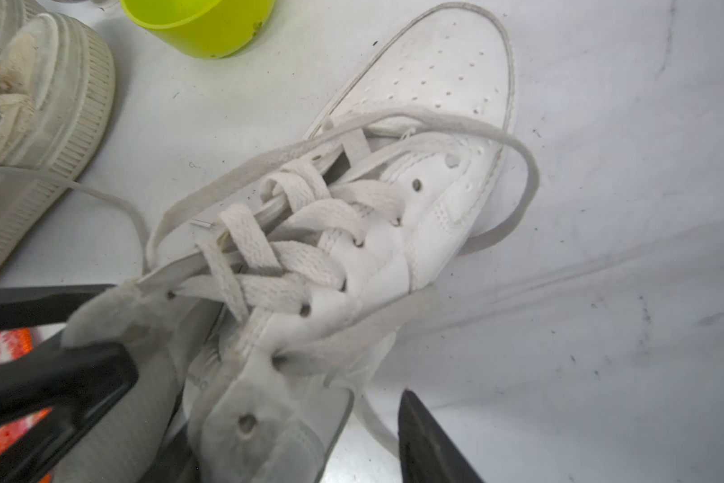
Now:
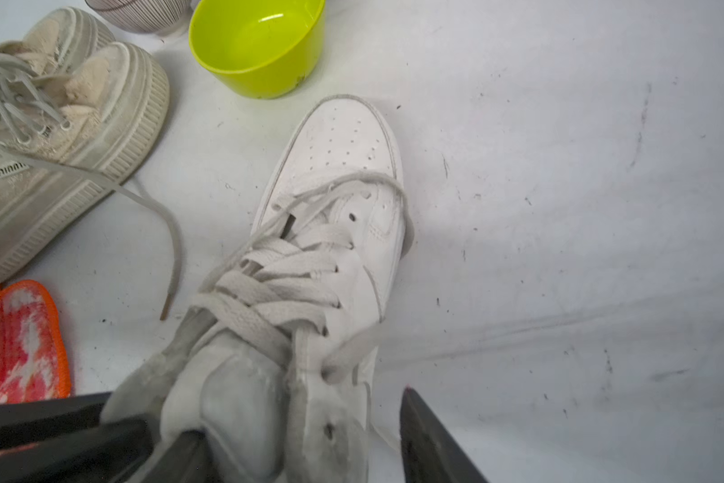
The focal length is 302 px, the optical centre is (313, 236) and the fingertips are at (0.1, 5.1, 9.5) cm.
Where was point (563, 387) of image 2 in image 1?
[592, 346]
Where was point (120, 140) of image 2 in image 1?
[63, 128]
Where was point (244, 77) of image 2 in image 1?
[187, 29]
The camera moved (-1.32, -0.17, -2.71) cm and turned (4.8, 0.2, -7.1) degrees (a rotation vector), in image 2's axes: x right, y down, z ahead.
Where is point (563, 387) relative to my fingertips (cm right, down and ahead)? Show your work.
In image 1: (592, 346)
Lens distortion: small, but non-square pixels can throw off triangulation
Depth ≈ 15.7 cm
Right of the camera ≈ 13.1 cm
Down from the camera ≈ 7.4 cm
Offset = (right, down, depth) - fingertips = (13.1, 7.4, 15.7) - (0.1, 5.1, 9.5) = (13.0, 2.3, 6.2) cm
Is that point where the fingertips would close? no
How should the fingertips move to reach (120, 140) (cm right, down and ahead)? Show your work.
In image 1: (63, 128)
Lens distortion: small
With the camera's turn undone = (63, 128) rotated by (-4.8, -0.2, 7.1) degrees = (82, 126)
Disparity in x = 82 - 120 = -38 px
Pixels from centre = 82 - 313 = -231 px
Depth = (focal length * move right - pixels from centre * move ahead) / disparity = (302 * (-1.32) - (-231) * (-2.71)) / (-38) = (-398.64 - 626.01) / (-38) = -1024.65 / (-38) = 27.0 cm
Right of the camera ≈ -17.2 cm
Down from the camera ≈ -8.0 cm
Offset = (right, down, depth) - fingertips = (-17.2, -8.0, 27.0) - (0.1, 5.1, 9.5) = (-17.3, -13.1, 17.5) cm
Is that point where the fingertips would close? no
